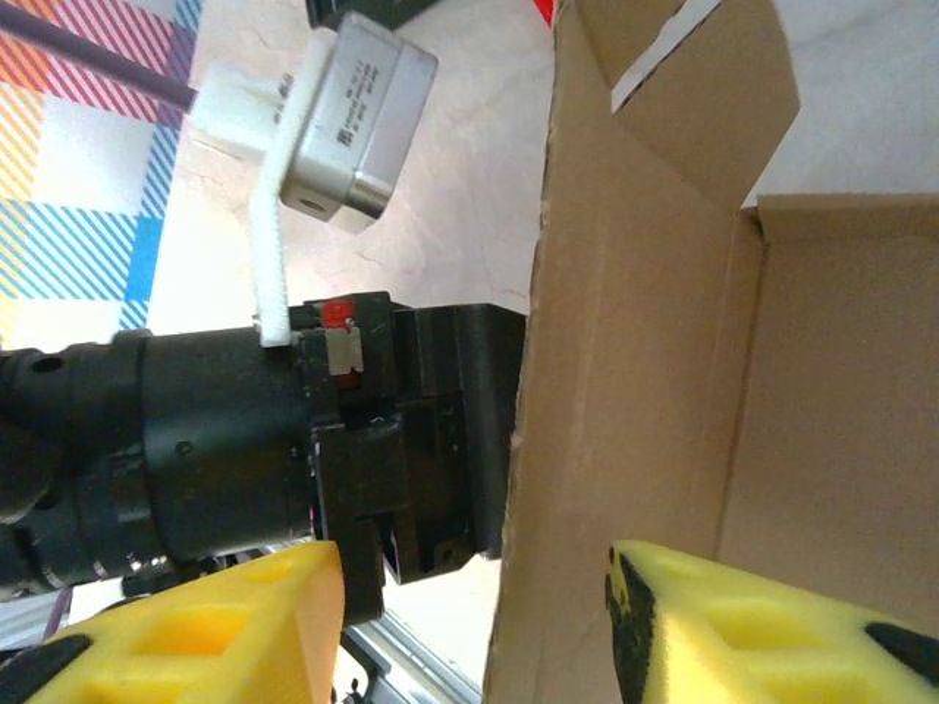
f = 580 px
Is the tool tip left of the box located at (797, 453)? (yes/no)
yes
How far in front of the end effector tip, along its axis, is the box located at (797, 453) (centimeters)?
13.7
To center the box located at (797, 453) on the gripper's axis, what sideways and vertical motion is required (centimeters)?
right 14.3, down 7.6
